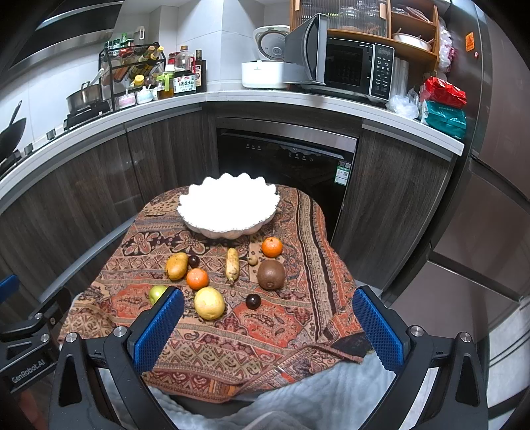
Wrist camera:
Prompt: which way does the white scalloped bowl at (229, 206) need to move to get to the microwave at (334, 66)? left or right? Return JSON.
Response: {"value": "right"}

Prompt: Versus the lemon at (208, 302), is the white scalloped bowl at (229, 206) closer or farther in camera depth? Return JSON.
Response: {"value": "farther"}

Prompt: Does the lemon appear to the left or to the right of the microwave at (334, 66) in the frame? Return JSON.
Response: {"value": "left"}

